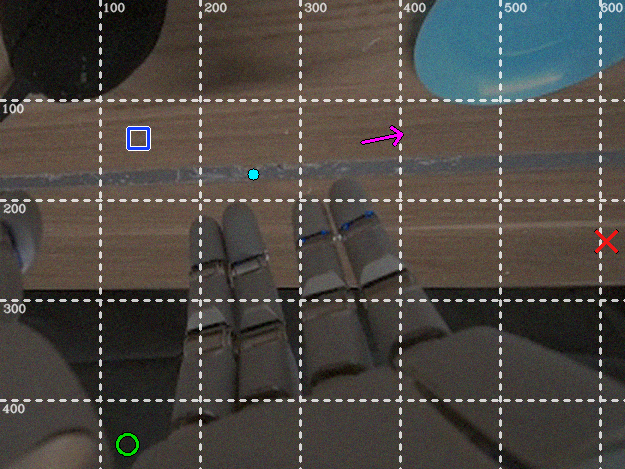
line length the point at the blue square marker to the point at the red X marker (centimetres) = 41.7
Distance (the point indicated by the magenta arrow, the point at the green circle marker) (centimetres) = 43.8
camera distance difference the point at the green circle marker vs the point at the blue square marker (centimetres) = 21.8
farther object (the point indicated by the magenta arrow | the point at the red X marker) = point at the red X marker
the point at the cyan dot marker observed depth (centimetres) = 31.1
